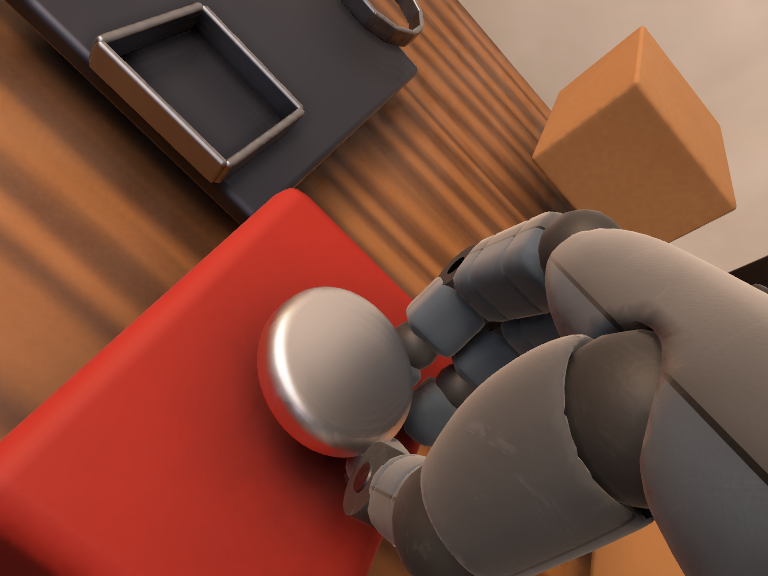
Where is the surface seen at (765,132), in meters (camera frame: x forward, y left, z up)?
(0.772, -0.539, 0.220)

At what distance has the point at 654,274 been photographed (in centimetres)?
7.9

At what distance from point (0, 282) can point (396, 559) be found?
7.53 inches

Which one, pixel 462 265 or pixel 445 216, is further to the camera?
pixel 445 216

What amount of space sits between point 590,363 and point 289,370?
2.83 inches

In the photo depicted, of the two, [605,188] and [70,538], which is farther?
[605,188]

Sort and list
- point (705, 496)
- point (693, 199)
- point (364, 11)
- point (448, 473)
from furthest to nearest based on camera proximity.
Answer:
point (693, 199) → point (364, 11) → point (448, 473) → point (705, 496)

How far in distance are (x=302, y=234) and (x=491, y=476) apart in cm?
11.9

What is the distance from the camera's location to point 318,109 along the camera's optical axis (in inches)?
11.59

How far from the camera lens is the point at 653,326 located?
7.0cm

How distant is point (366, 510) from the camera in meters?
0.115

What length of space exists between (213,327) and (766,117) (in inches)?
34.67

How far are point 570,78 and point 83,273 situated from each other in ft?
2.610

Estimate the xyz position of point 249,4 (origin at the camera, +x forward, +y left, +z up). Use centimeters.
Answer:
(29.7, 7.3, 15.4)

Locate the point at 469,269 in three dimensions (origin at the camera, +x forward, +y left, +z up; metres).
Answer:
(0.140, -0.022, 0.005)

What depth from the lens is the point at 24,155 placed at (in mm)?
215

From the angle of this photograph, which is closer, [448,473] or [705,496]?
[705,496]

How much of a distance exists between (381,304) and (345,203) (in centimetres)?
15.0

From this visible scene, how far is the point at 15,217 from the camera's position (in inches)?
7.98

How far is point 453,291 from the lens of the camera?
14.8cm

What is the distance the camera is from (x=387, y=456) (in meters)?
0.118

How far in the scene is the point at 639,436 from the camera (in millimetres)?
64

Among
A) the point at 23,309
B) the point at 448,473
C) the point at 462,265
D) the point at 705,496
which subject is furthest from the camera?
the point at 23,309
